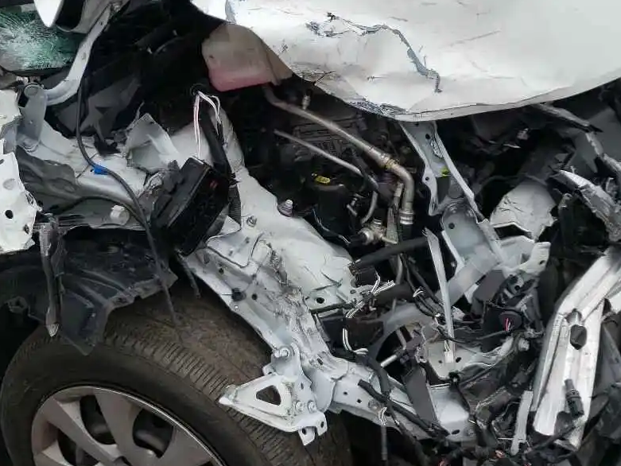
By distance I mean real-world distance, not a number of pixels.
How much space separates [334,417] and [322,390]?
138 mm

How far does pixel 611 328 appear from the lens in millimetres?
2089

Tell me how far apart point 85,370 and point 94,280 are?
0.23m

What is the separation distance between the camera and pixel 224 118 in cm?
203

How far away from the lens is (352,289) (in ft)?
6.35

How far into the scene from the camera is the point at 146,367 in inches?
76.9

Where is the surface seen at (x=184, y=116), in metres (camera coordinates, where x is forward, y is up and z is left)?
(2.07, 0.24, 0.26)

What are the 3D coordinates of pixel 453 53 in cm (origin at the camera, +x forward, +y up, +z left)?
(192, 34, -27)

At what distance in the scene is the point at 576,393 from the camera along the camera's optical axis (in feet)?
5.88

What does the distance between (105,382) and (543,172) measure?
95 centimetres

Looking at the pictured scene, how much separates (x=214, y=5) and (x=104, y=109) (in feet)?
1.06

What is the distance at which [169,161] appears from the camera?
1946 mm

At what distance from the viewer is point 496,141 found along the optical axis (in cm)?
204

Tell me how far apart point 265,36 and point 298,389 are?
2.14ft

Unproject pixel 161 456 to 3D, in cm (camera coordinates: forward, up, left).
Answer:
(209, -45, 30)

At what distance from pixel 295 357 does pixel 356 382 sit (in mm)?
121

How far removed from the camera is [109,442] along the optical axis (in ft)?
7.09

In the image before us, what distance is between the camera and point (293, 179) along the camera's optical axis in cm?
208
